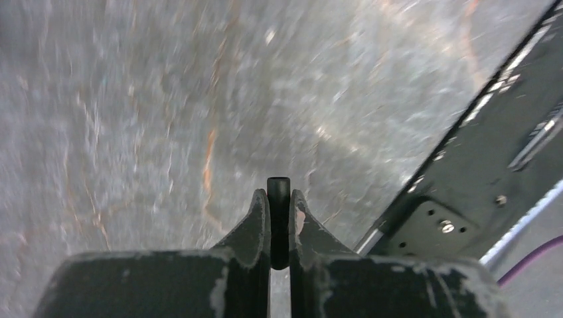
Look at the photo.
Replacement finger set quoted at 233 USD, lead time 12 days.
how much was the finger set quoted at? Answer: 233 USD
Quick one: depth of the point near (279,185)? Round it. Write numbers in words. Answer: Thirteen centimetres
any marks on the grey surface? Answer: Pale flecks and rusty-brown streaks
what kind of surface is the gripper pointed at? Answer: A worn grey surface with scuffs and stains.
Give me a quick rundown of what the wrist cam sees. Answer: A dark gripper comes in from the bottom edge with a black piece upright between its fingers, over a worn grey surface. On the right, a dark metal-looking strip with bolts runs diagonally, and a bit of purple cable shows at the lower right corner.
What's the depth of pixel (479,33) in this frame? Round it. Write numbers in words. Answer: Twenty centimetres
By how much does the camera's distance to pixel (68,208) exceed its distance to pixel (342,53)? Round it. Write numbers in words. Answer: Three centimetres
